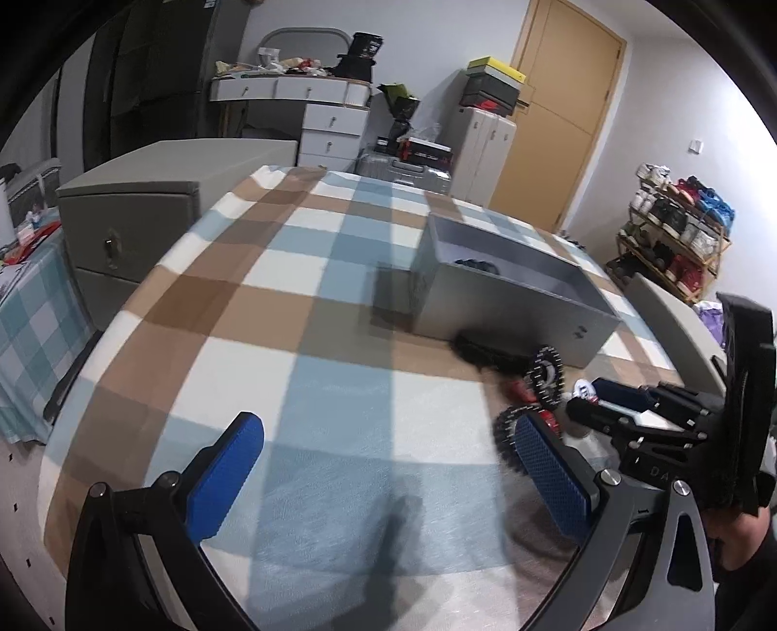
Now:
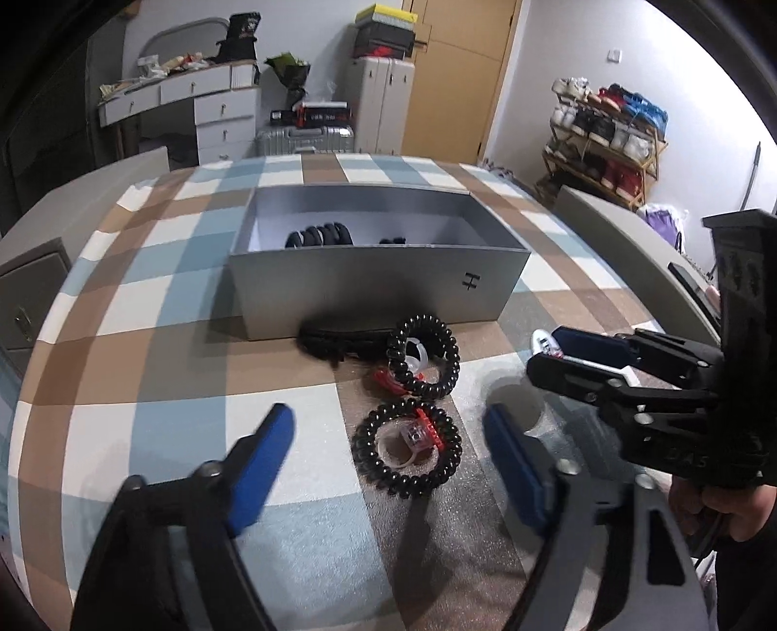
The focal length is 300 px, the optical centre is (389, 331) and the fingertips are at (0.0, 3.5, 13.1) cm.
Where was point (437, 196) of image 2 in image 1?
[555, 262]
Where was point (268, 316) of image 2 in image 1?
[439, 319]
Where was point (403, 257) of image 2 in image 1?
[546, 302]
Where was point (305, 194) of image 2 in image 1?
[462, 231]
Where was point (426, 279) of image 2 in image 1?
[549, 324]
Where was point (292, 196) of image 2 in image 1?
[452, 229]
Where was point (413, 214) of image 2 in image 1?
[534, 271]
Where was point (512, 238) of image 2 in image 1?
[608, 308]
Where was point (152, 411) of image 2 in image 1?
[315, 365]
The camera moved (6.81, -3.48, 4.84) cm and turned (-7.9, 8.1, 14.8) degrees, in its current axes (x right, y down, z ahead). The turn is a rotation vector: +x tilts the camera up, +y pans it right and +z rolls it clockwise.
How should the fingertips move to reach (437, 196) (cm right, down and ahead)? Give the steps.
Match in image 1: (555, 262)
Lens distortion: too large to triangulate
Depth: about 23.2 cm
Right of the camera: about 4.1 cm
Down from the camera: about -11.4 cm
Offset = (right, down, depth) - fingertips = (4.1, -11.4, 23.2) - (0.0, 3.5, 13.1) = (4.1, -14.9, 10.1) cm
Between the fingers? no
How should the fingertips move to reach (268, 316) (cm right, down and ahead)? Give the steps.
Match in image 1: (439, 319)
Lens distortion: small
With the camera's turn undone = (439, 319) rotated by (7.9, -8.1, -14.8) degrees = (387, 271)
Shift in x = 387 - 268 = 119 px
Pixels from centre = 387 - 389 = -2 px
Depth = (focal length * move right - pixels from centre * move ahead) / shift = (300 * 6.81 - (-2) * 4.84) / 119 = (2043 - (-9.68)) / 119 = 2052.68 / 119 = 17.2 cm
Right of the camera: about -7.3 cm
Down from the camera: about -0.9 cm
Offset = (right, down, depth) - fingertips = (-7.3, -0.9, 17.2) - (0.0, 3.5, 13.1) = (-7.3, -4.4, 4.1) cm
Between the fingers? no
